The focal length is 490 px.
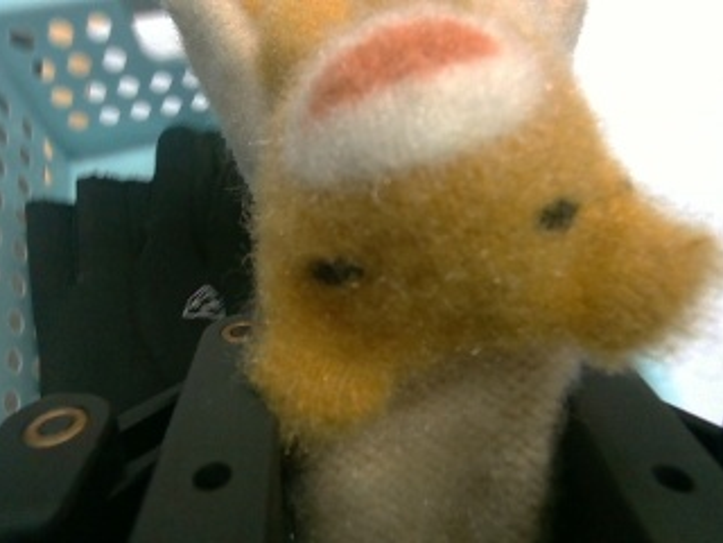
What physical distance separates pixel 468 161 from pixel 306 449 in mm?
42

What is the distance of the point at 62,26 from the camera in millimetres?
191

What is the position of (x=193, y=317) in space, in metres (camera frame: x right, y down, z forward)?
(-0.063, 0.017, 0.182)

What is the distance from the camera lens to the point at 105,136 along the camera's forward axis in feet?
0.781

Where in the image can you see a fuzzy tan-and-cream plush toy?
(455,250)

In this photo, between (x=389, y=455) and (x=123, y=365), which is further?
(x=123, y=365)

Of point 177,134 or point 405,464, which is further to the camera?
point 177,134

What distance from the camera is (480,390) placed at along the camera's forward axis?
2.41 inches

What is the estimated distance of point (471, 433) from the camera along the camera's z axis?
63 mm

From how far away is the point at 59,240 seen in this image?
0.193 metres

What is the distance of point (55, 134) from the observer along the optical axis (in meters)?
0.231

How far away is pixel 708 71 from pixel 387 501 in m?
0.336

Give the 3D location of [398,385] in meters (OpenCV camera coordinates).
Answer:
(0.005, 0.014, 0.062)

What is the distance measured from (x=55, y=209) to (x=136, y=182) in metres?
0.034

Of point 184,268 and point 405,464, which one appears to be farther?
point 184,268

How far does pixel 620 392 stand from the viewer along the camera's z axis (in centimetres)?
7.0

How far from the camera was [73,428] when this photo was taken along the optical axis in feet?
0.200
